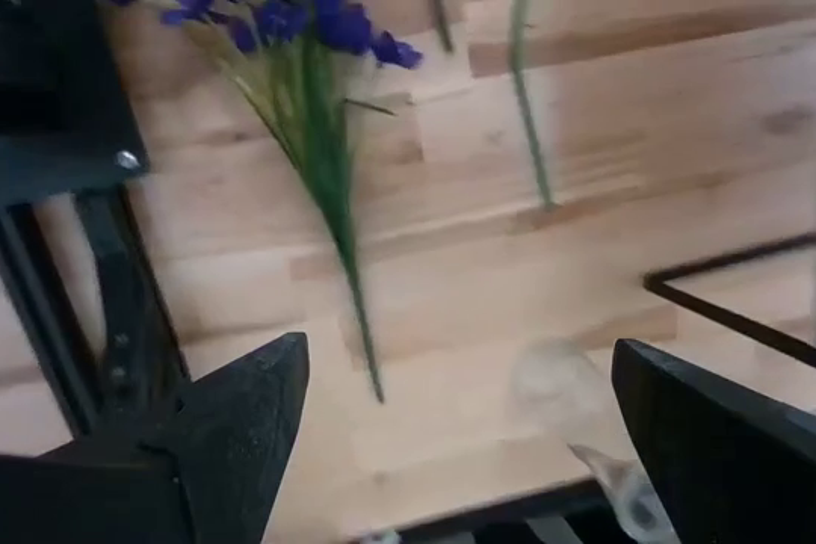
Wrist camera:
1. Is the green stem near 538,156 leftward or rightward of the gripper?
Right, no doubt.
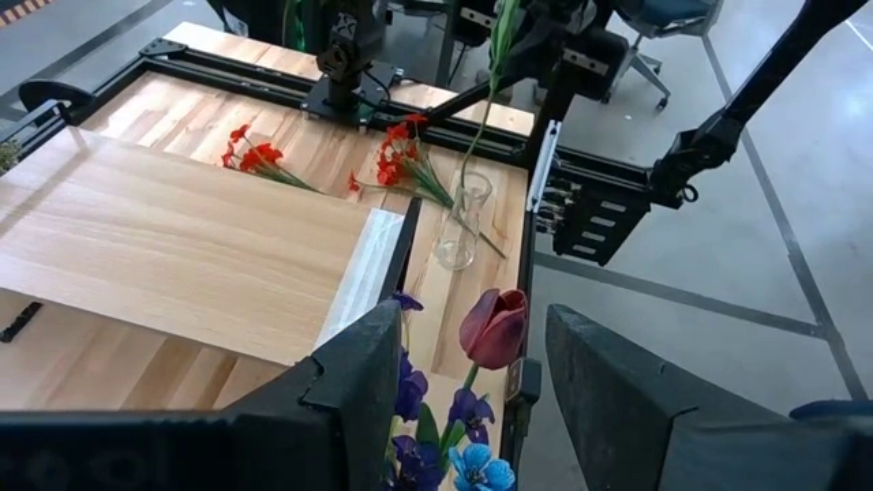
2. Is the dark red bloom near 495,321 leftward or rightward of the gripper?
Right, no doubt.
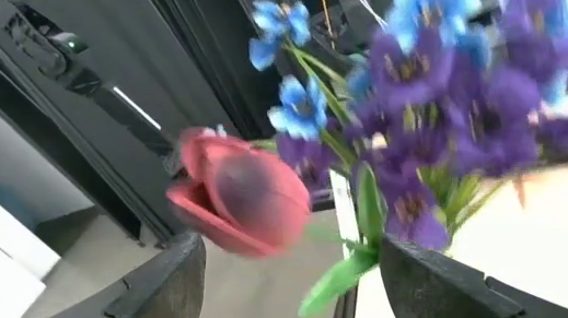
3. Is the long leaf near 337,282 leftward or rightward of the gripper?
Right, no doubt.
